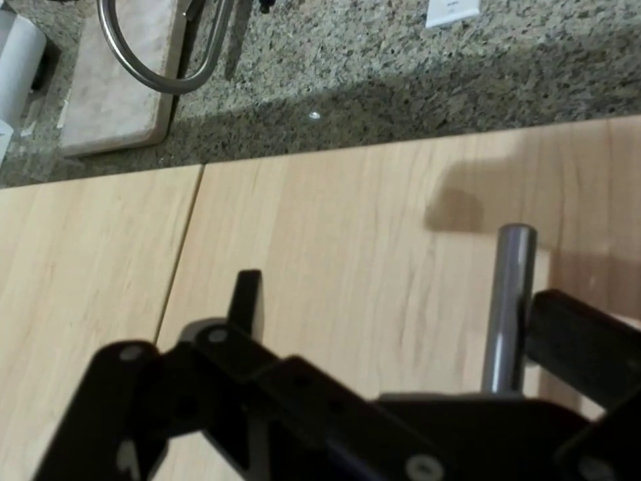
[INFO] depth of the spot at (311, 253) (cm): 25
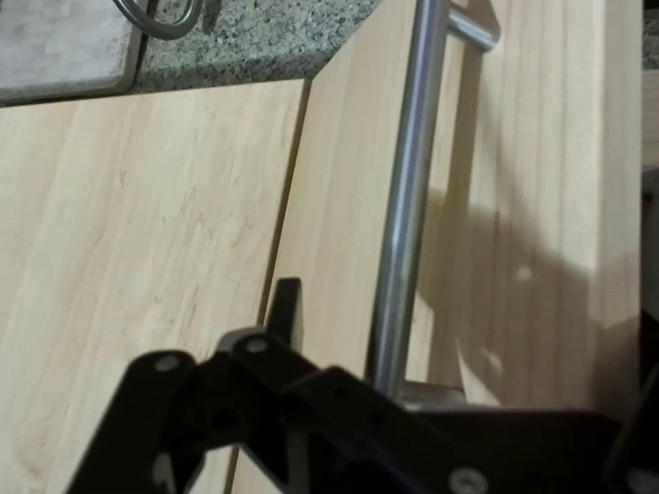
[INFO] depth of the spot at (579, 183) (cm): 13
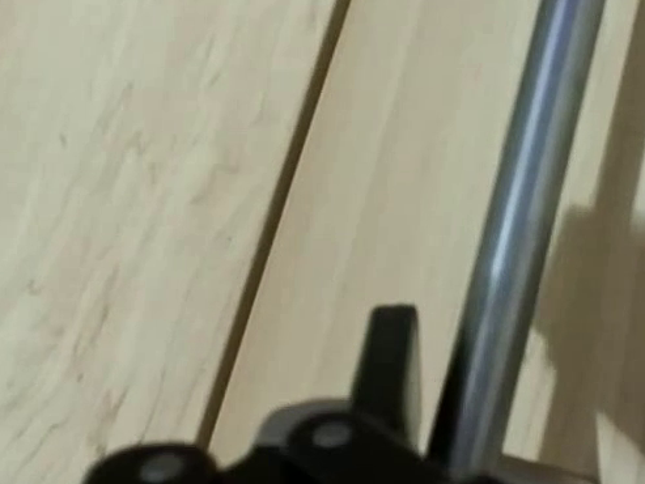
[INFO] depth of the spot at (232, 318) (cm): 36
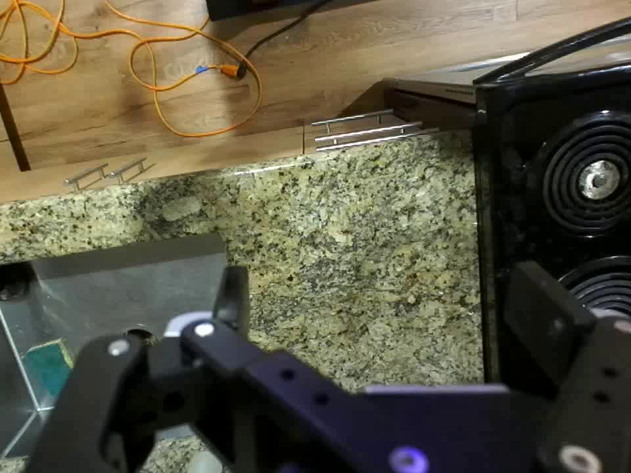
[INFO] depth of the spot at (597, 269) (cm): 73
